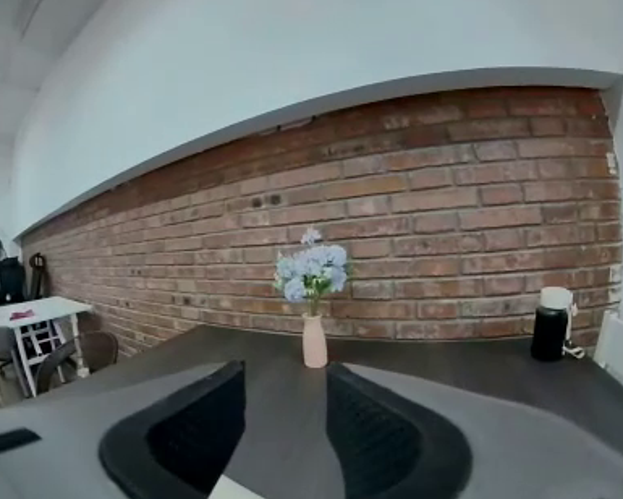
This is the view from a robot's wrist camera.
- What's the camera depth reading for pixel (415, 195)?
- 0.634 metres
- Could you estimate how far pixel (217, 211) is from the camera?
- 0.845 metres
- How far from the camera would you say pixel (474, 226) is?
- 0.589 metres
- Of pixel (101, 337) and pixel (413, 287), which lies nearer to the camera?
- pixel (413, 287)
